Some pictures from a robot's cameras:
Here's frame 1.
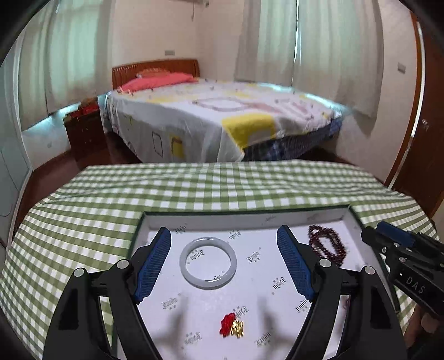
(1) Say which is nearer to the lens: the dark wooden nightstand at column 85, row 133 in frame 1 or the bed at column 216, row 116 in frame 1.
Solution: the bed
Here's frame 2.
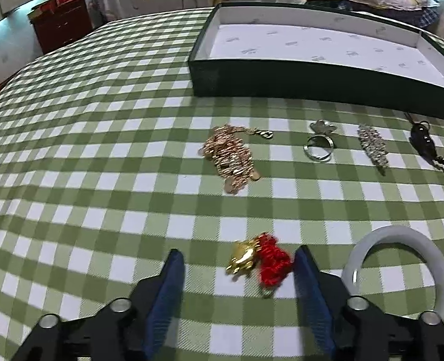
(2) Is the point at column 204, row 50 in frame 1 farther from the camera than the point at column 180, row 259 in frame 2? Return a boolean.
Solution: true
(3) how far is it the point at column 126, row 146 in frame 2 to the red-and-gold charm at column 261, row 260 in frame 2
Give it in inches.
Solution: about 5.0in
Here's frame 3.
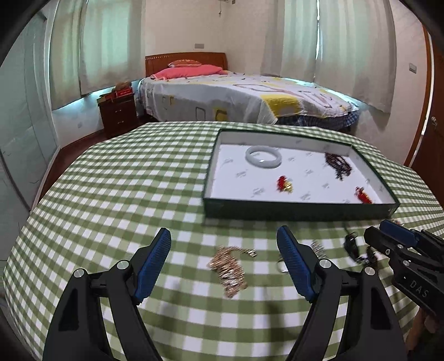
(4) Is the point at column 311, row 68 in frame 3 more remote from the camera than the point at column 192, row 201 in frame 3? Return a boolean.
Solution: true
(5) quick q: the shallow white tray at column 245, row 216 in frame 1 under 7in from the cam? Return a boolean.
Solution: false
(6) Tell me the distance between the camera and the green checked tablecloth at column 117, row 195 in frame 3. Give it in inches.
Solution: about 9.2in
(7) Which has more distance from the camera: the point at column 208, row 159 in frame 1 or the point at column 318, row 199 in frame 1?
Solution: the point at column 208, row 159 in frame 1
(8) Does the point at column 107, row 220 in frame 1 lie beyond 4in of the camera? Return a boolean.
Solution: true
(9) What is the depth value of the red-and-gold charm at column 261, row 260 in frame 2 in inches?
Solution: about 4.8in
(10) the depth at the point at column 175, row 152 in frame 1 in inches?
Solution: about 24.1in
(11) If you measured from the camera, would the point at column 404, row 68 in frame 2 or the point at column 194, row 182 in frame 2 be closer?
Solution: the point at column 194, row 182 in frame 2
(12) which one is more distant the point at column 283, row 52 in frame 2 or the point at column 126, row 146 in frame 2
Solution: the point at column 283, row 52 in frame 2
